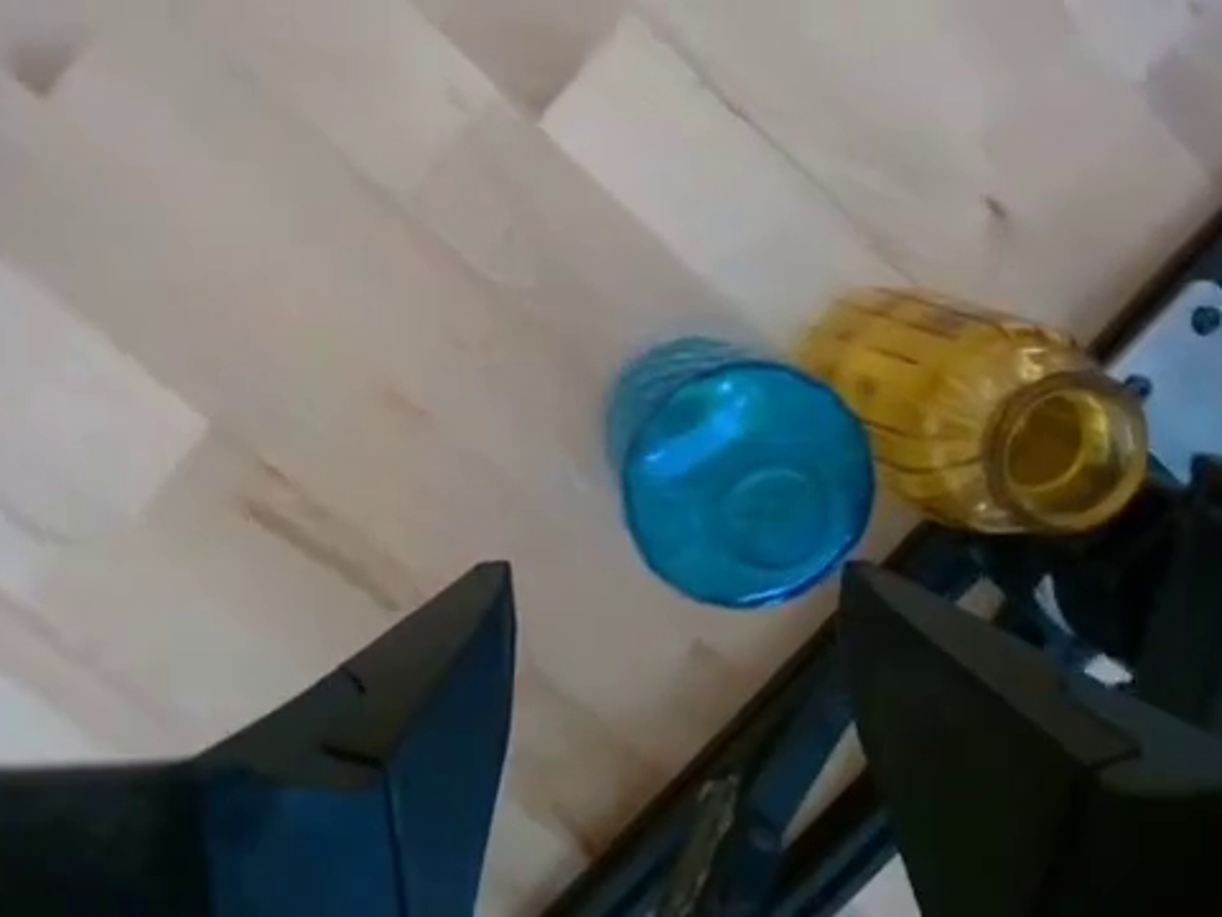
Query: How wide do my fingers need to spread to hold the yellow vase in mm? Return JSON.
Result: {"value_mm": 51}
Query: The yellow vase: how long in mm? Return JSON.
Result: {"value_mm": 99}
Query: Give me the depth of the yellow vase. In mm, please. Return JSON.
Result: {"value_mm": 189}
